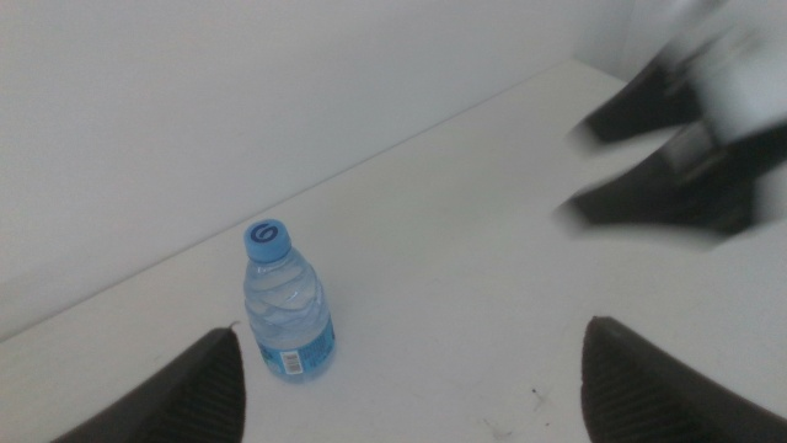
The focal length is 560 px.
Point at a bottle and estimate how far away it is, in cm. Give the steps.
Location: (287, 302)
Edge pixels: (246, 309), (322, 287)
Size in pixels = √((322 − 246)² + (309 − 287)²) = 79 px
Physical size ≈ 6.4 cm
Distance from the camera = focal length × physical size ÷ size in pixels = 560 × 6.4 ÷ 79 = 45.4 cm
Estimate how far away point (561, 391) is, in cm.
48.1
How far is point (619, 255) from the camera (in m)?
0.59
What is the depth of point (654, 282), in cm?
56.0
